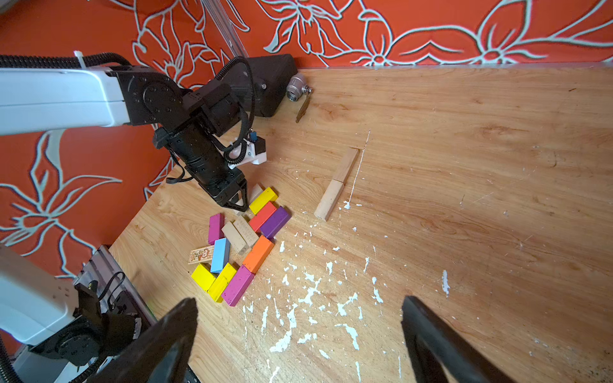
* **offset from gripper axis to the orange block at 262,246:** 7.2 cm to the left, then 18.4 cm down
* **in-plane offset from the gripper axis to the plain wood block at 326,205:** 4.7 cm to the right, then 11.8 cm down
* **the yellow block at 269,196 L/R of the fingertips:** left
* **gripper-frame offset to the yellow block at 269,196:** 6.9 cm to the left, then 13.2 cm down, then 33.7 cm forward
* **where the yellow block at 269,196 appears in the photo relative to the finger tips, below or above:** above
